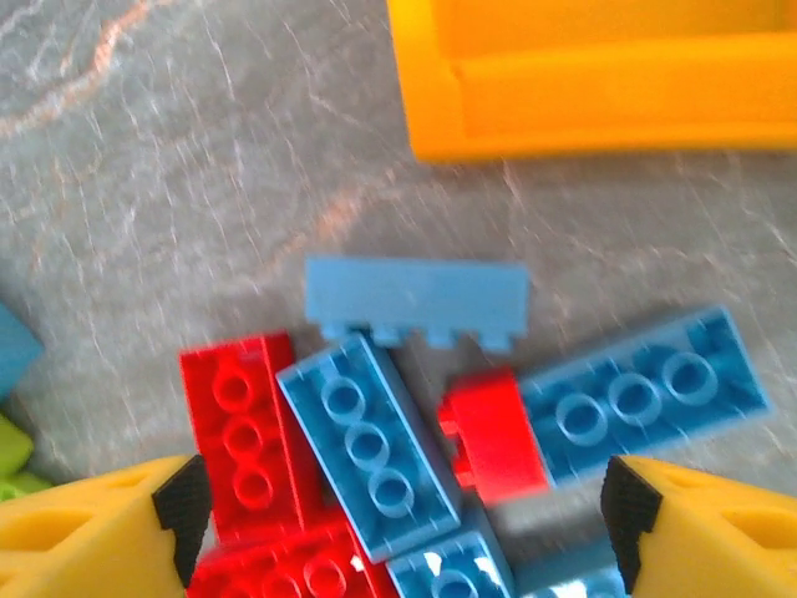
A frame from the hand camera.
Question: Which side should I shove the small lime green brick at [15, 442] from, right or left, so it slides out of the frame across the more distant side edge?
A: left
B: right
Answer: A

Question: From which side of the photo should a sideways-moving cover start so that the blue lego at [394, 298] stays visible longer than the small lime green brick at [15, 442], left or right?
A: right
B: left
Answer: B

